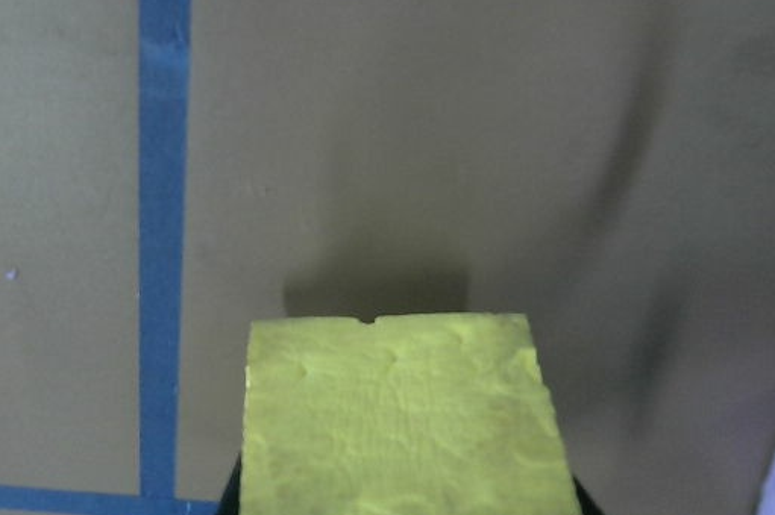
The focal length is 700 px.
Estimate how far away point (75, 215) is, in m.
0.160
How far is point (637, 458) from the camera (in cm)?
20.2
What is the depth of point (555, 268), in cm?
16.9
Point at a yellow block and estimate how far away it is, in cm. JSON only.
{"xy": [404, 449], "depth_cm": 12.2}
